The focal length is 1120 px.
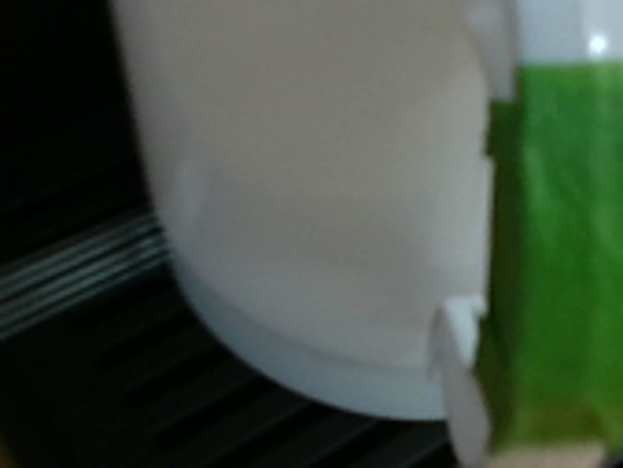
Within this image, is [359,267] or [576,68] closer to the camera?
[576,68]

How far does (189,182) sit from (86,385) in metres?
0.03

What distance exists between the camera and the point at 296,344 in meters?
0.12

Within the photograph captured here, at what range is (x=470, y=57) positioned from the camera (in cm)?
8.1

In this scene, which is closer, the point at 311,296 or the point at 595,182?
the point at 595,182

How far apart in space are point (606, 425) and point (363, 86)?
0.03 m

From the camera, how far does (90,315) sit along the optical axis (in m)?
0.14

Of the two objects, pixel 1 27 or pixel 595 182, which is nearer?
pixel 595 182

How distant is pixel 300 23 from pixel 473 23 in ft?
0.05

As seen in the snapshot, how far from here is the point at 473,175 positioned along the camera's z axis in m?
0.09

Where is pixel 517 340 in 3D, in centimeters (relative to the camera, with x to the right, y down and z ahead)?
(1.1, 0.6, 6.1)

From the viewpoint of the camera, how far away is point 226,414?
0.13 meters

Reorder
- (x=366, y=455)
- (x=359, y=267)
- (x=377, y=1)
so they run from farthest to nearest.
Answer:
(x=366, y=455) > (x=359, y=267) > (x=377, y=1)

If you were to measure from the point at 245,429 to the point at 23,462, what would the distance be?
0.02 meters

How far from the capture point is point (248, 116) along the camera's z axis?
9.5cm

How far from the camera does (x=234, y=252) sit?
11.6 centimetres

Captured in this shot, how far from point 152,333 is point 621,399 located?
0.270 ft

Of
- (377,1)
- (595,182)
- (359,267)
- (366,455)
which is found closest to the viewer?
(595,182)

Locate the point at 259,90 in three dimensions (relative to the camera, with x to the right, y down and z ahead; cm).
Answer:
(-0.4, -1.2, 9.2)

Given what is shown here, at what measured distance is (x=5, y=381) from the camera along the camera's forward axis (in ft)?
0.43

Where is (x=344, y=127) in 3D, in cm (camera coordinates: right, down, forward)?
(0.3, -0.9, 9.1)

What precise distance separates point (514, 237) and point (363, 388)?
0.07 metres

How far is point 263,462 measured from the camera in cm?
12.7
